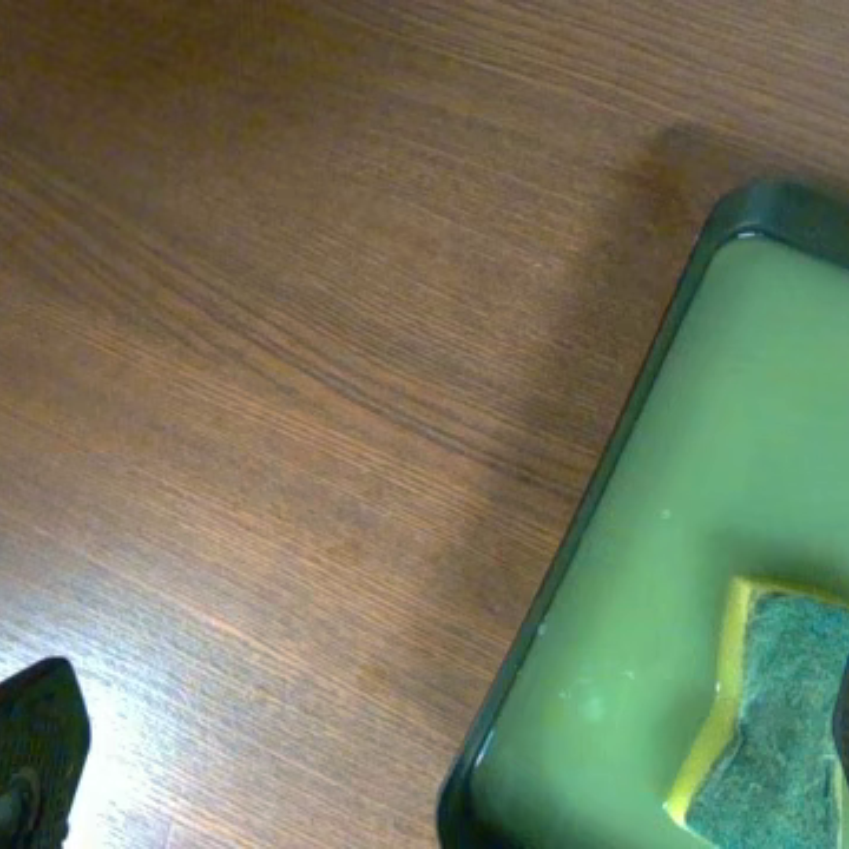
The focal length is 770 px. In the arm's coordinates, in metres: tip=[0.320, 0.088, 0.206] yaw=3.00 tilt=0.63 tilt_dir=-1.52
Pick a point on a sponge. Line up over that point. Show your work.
Sponge: at (755, 798)
Spot straight below the gripper: (534, 603)
Error right in the picture ≈ 0.075 m
Error up in the picture ≈ -0.064 m
Picture right, in the arm's axes = (cos(yaw), sin(yaw)) = (cos(3.00), sin(3.00)) = (-0.990, 0.141)
Picture up, in the arm's axes = (-sin(yaw), cos(yaw)) = (-0.141, -0.990)
Move = error right × picture right + error up × picture up = 0.075 × (-0.990, 0.141) + (-0.064) × (-0.141, -0.990) = (-0.065, 0.074) m
New position = tip + move = (0.320, 0.088) + (-0.065, 0.074) = (0.255, 0.162) m
Length of the move = √((-0.065)² + 0.074²) = 0.098 m
Already lined up (within 0.02 m)? 0.098 ≥ 0.02, so no
